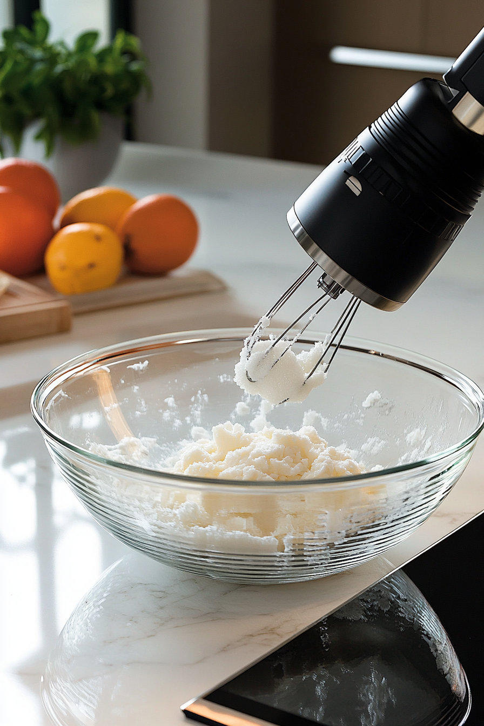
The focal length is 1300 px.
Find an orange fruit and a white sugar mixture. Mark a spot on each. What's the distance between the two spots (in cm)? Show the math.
Orange fruit: at (158, 234), depth: about 121.7 cm
White sugar mixture: at (253, 504), depth: about 60.8 cm
Gap across the image: about 20.5 cm
Depth gap = 121.7 - 60.8 = 60.9 cm
Distance = sqrt(gap across the image^2 + depth gap^2) = sqrt(20.5^2 + 60.9^2) = 64.3 cm
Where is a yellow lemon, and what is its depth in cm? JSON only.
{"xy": [83, 259], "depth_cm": 115.6}
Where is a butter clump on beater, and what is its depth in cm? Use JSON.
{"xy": [279, 371], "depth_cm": 70.8}
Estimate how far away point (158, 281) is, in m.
1.217
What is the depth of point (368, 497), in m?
0.616
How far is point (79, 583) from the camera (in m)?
0.683
